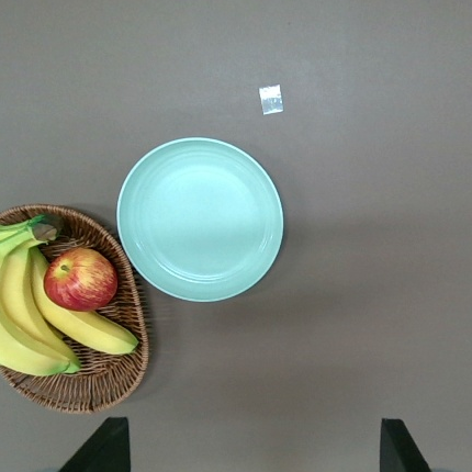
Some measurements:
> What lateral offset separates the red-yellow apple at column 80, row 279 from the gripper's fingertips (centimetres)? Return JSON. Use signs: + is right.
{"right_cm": -22.1}
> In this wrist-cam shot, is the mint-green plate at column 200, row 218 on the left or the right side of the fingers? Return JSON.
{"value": "left"}
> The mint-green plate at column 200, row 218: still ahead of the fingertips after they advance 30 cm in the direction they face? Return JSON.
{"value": true}
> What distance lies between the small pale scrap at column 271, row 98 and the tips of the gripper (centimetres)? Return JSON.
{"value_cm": 41.9}
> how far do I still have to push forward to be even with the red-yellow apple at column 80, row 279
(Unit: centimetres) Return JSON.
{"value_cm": 32.1}
